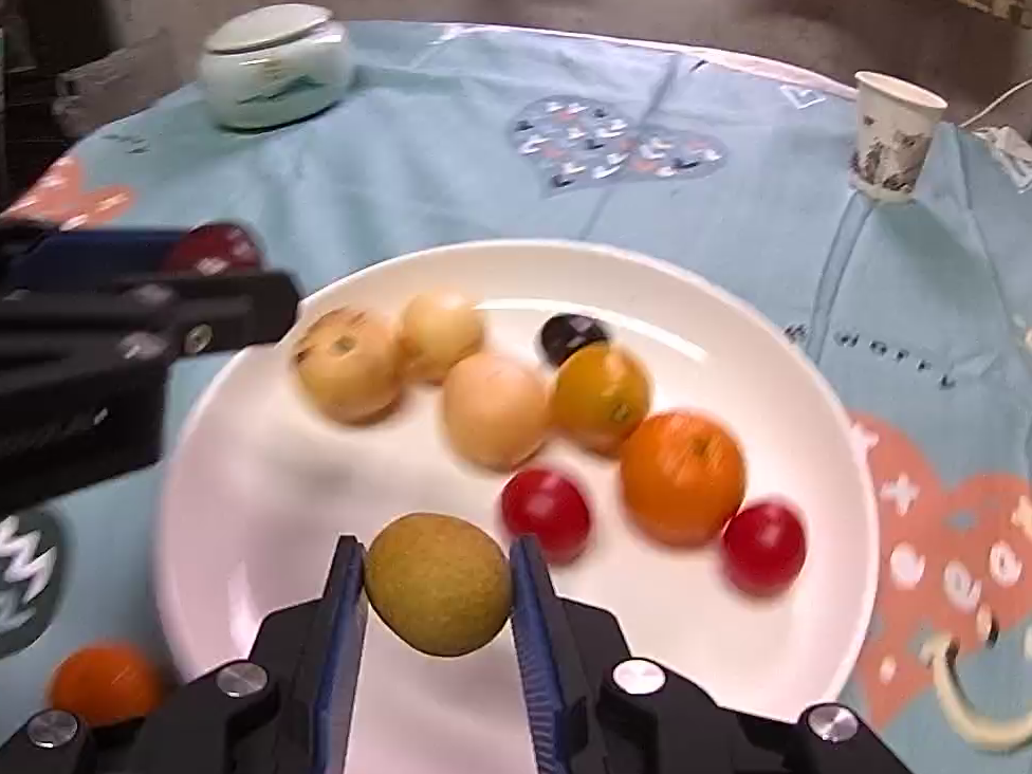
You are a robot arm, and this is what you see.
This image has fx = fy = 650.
Operator: Dragging the white plate at (x=265, y=485) to the right in the image: toward the centre or away from the centre?
Robot: toward the centre
Operator: If the red fruit at (x=765, y=542) were knocked directly away from the small yellow fruit at (x=494, y=404), would it slide toward the left or right edge of the picture?
Robot: right
Operator: Suppose a tracker confused the two and placed the red fruit at (x=765, y=542) at the small yellow fruit at (x=494, y=404)'s location. In the image, is its error toward the right or left?
Robot: left
